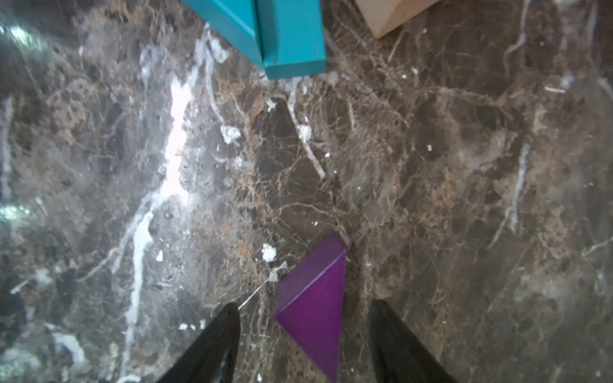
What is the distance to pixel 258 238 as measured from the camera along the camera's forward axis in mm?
118

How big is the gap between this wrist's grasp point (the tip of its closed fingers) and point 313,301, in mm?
5

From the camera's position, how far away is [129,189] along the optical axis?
11.2 centimetres

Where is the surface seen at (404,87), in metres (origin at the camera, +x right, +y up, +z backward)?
(0.054, 0.052, -0.117)

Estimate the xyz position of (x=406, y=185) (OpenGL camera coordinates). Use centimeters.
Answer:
(5.7, 0.2, -12.1)

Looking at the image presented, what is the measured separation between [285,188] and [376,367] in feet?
0.28

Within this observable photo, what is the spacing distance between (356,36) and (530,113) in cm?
10.8

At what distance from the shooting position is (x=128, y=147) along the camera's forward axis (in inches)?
4.36

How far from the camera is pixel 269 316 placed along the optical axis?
12.1 centimetres

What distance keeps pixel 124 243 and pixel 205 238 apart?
0.138 ft

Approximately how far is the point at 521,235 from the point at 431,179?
0.07 m

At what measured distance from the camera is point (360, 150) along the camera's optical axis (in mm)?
118

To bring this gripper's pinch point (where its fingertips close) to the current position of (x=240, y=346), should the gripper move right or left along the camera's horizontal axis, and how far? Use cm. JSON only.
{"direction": "left", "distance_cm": 3.7}

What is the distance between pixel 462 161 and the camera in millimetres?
122

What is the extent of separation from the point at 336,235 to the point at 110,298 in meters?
0.13

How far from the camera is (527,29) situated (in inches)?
4.72

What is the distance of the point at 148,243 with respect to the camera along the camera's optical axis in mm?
114

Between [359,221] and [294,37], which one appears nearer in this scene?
[294,37]

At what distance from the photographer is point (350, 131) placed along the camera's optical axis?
4.61 inches

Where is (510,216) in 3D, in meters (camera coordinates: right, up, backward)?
(0.121, -0.015, -0.126)

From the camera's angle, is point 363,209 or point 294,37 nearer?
point 294,37

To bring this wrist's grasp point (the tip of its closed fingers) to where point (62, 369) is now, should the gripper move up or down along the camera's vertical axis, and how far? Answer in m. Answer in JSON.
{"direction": "down", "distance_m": 0.040}

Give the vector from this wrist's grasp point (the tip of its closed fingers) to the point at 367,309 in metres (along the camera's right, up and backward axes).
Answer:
(0.035, -0.014, -0.029)

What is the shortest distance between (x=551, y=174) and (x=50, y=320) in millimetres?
290
